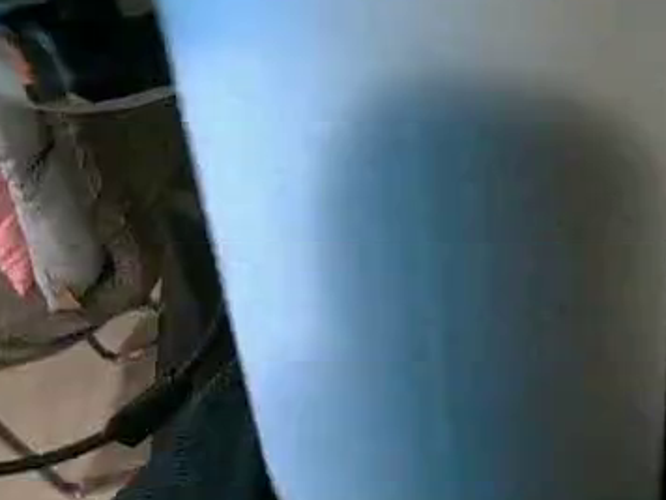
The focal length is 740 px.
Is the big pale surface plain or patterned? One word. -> Plain
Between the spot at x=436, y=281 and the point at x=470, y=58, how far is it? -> The distance is about 0.6 inches.
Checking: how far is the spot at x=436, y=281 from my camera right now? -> That's 2.1 inches.
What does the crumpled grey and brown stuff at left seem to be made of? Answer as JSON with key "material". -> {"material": "fabric"}
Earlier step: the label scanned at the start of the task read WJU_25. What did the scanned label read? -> WJU_25
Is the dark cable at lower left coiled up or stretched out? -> The dark cable is stretched out.
